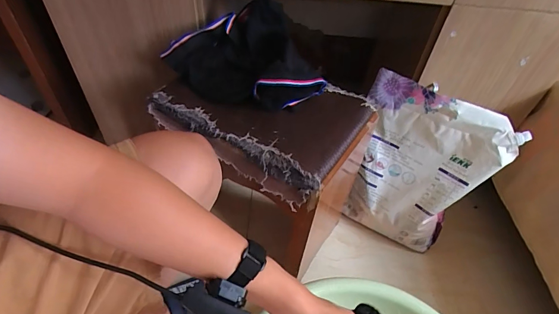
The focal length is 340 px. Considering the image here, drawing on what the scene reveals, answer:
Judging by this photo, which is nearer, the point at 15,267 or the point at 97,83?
the point at 15,267

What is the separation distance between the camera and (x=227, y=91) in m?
0.643

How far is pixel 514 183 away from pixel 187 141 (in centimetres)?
83.2

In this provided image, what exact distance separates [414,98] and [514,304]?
0.595 m

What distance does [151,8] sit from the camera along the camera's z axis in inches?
26.00

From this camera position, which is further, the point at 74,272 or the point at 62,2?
the point at 62,2

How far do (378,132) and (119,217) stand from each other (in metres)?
0.668

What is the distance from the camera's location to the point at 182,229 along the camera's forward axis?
32.5 cm

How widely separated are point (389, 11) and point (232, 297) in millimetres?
1072

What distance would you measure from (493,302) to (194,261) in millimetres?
855

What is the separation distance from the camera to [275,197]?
0.555m

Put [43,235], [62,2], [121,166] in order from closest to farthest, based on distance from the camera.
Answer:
[121,166], [43,235], [62,2]

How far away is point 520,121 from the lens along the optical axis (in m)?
0.834

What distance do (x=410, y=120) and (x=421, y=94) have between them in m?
0.076

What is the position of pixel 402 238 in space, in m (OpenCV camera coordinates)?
(0.331, 0.219, 0.900)

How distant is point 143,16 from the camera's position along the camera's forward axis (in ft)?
2.181

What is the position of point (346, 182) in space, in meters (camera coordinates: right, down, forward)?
(0.184, 0.071, 0.925)

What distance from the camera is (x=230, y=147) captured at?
1.894 feet

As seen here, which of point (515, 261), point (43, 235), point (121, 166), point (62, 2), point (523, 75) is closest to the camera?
point (121, 166)

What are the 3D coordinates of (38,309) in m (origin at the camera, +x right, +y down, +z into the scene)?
(-0.254, 0.161, 0.355)

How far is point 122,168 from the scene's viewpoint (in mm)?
316

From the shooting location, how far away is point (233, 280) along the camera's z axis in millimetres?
342

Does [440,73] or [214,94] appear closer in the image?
[214,94]
